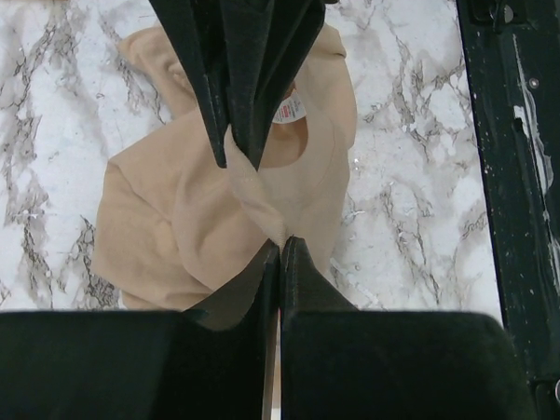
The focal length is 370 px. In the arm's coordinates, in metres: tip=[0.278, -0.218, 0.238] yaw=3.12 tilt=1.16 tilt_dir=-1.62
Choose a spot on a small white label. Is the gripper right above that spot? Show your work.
Small white label: pixel (291, 112)
Going straight down, the gripper lands at: (282, 283)
Offset right in the picture ≈ 0.006 m
Offset up in the picture ≈ 0.105 m
Picture right, in the arm's axes = (cos(yaw), sin(yaw)) = (cos(3.12), sin(3.12)) = (-1.000, 0.022)
Picture up, in the arm's axes = (-sin(yaw), cos(yaw)) = (-0.022, -1.000)
Move = offset right · picture right + offset up · picture up = 0.006 · (-1.000, 0.022) + 0.105 · (-0.022, -1.000) = (-0.008, -0.105) m
Target = tip + move = (0.278, -0.218) + (-0.008, -0.105) = (0.270, -0.323) m
Distance to move = √((-0.008)² + (-0.105)²) = 0.105 m
Lined up (within 0.02 m)? 0.105 ≥ 0.02, so no
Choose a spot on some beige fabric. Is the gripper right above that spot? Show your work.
Beige fabric: pixel (183, 222)
Going straight down, the gripper lands at: (282, 283)
Offset right in the picture ≈ -0.082 m
Offset up in the picture ≈ 0.046 m
Picture right, in the arm's axes = (cos(yaw), sin(yaw)) = (cos(3.12), sin(3.12)) = (-1.000, 0.022)
Picture up, in the arm's axes = (-sin(yaw), cos(yaw)) = (-0.022, -1.000)
Move = offset right · picture right + offset up · picture up = -0.082 · (-1.000, 0.022) + 0.046 · (-0.022, -1.000) = (0.081, -0.048) m
Target = tip + move = (0.278, -0.218) + (0.081, -0.048) = (0.359, -0.266) m
Distance to move = √(0.081² + (-0.048)²) = 0.094 m
Lined up (within 0.02 m)? 0.094 ≥ 0.02, so no
